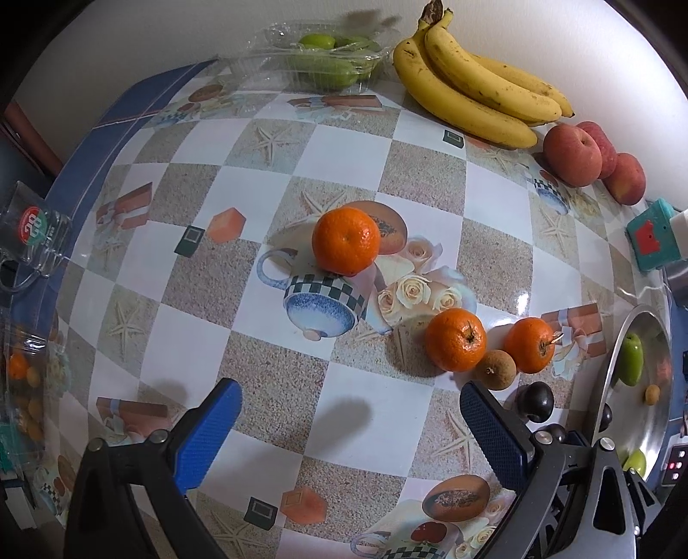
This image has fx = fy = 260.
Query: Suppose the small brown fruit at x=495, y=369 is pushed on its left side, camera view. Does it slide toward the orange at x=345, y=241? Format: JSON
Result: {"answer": "no"}
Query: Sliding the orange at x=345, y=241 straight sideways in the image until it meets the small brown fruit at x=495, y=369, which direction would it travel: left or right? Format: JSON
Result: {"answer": "right"}
